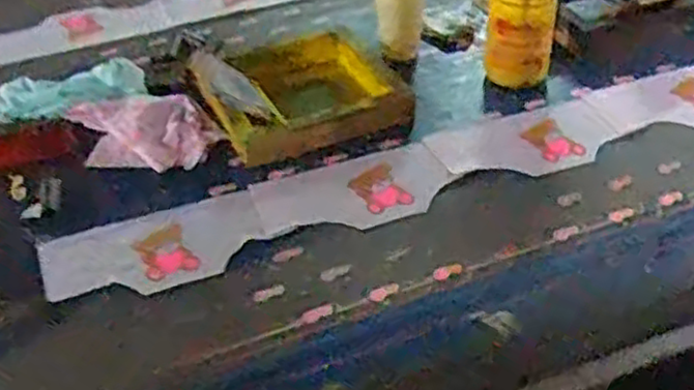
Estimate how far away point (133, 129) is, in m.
1.010
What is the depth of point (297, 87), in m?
1.061
